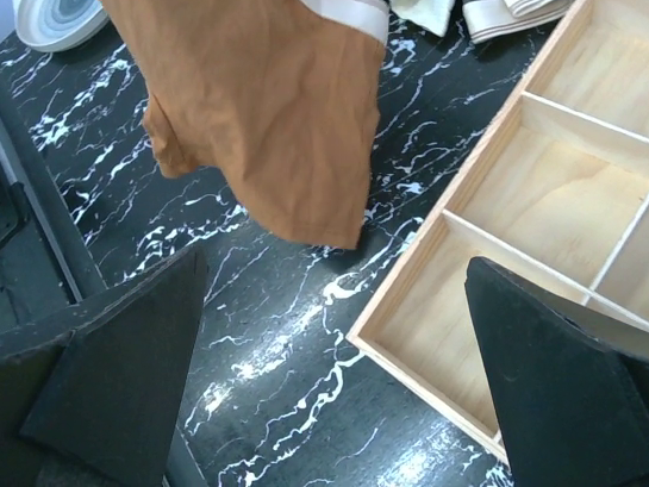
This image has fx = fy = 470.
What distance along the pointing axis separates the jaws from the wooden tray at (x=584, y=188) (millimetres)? 155mm from the fingertips.
